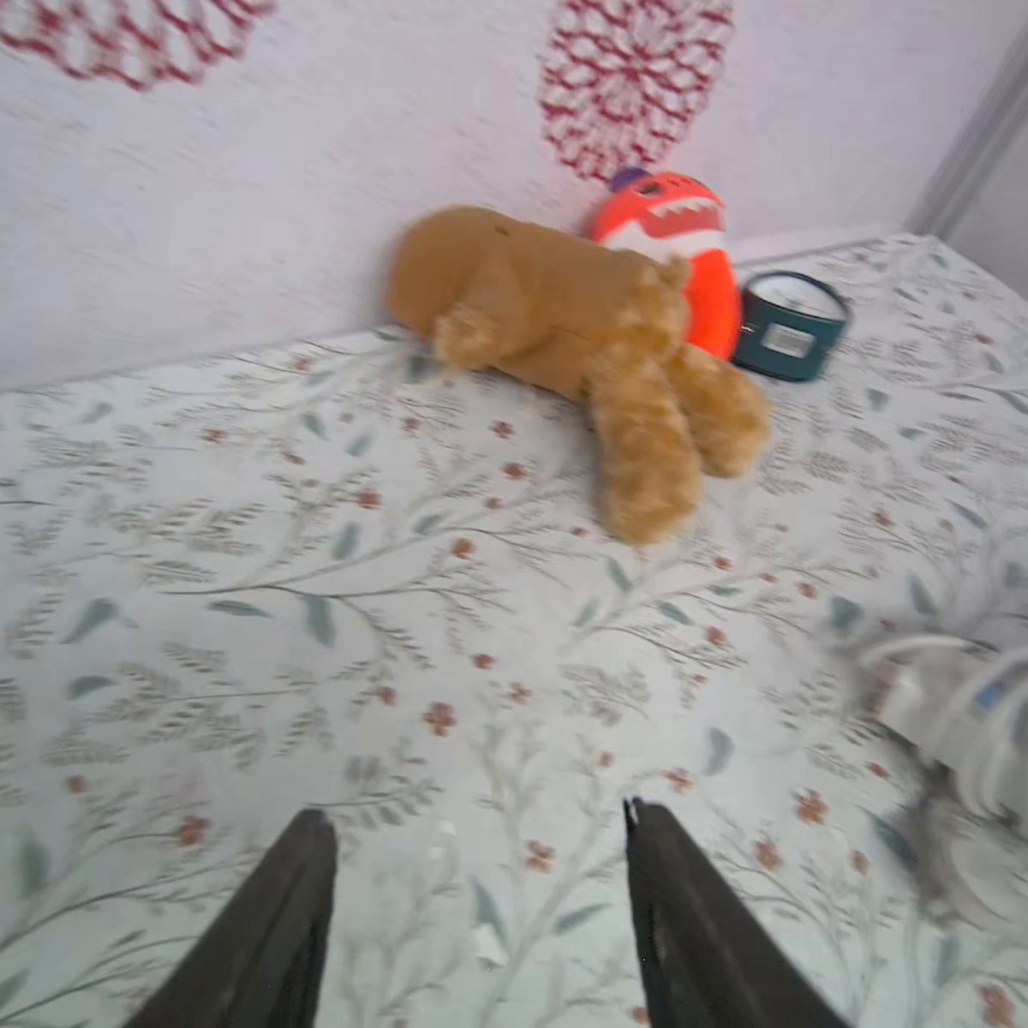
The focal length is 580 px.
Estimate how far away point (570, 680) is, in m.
0.325
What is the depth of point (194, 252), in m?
0.436
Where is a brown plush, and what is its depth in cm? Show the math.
Pixel: (521, 297)
Endpoints: (459, 207), (728, 476)
Span in the image = sqrt((728 - 459)**2 + (476 - 207)**2) = 380 px
Real span ~ 26.4 cm
Distance from the camera = focal length * real span / span in the image = 580 * 26.4 / 380 = 40.3 cm
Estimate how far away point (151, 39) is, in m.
0.344
